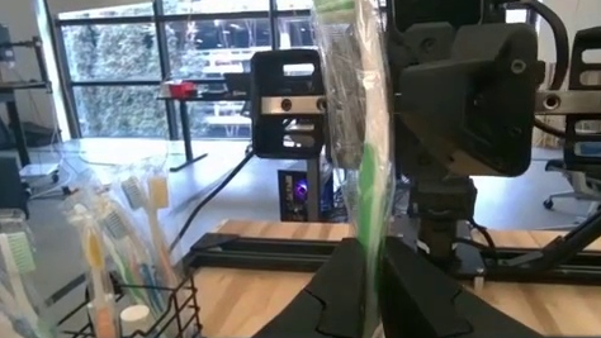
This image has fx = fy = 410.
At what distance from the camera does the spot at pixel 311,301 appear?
0.07 m.
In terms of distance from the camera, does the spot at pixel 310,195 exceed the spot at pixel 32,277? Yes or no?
Yes.
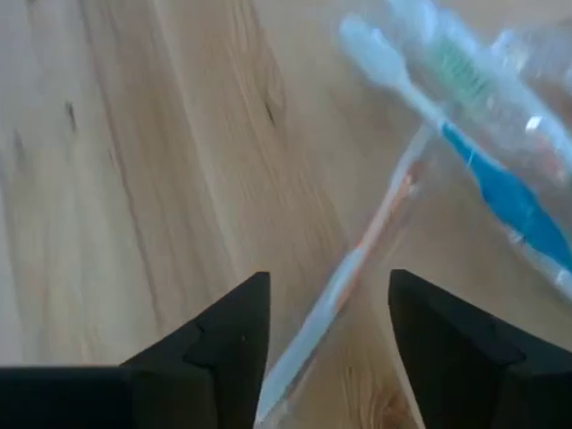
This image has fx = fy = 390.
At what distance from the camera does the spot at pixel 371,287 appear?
0.14 m.
